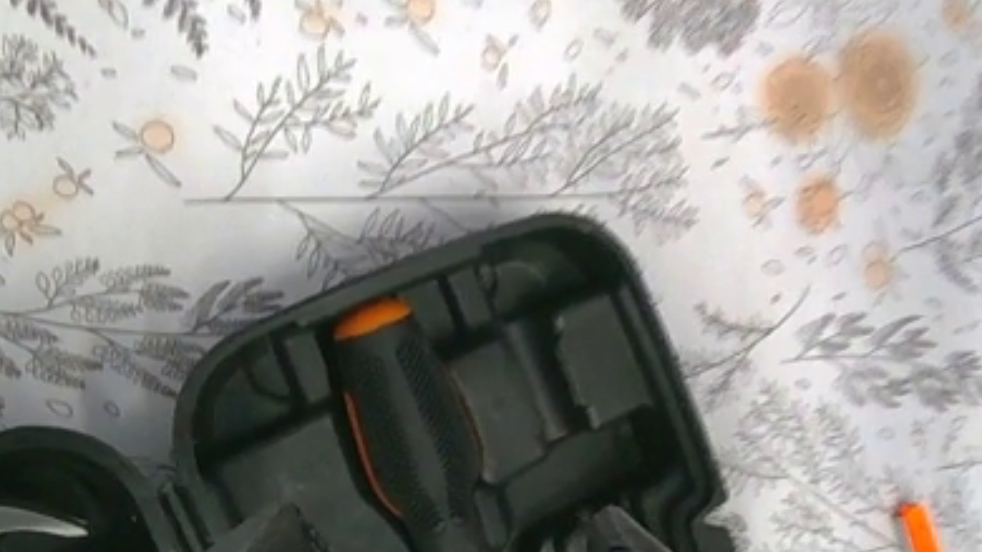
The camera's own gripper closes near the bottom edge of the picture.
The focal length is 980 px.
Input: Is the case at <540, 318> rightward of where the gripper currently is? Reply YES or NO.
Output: YES
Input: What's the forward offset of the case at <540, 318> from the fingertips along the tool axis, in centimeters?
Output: 12.6
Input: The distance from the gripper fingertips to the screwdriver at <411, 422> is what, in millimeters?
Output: 118
